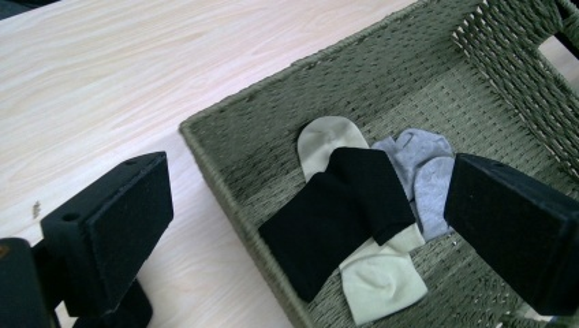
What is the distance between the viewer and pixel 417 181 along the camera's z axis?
0.967 feet

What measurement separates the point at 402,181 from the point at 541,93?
8.29 inches

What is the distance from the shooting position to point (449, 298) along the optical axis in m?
0.298

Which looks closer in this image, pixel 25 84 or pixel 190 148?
pixel 190 148

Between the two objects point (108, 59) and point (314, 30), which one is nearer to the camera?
point (108, 59)

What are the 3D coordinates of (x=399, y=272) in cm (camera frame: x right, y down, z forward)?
(10.7, 10.6, 28.9)

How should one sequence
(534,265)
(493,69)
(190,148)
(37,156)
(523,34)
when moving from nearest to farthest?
(534,265) → (190,148) → (37,156) → (523,34) → (493,69)

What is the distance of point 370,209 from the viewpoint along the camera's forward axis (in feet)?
0.902

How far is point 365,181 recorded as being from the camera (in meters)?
0.283

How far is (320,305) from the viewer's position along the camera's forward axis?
0.279 m

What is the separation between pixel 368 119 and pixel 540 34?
20.3 cm

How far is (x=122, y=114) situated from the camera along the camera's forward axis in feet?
1.036

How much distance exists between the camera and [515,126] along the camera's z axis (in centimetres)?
37.8

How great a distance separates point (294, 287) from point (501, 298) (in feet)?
0.709

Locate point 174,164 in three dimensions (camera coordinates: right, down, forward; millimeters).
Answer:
(-120, 0, 307)

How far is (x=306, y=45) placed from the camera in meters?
0.379

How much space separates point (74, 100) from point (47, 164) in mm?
73
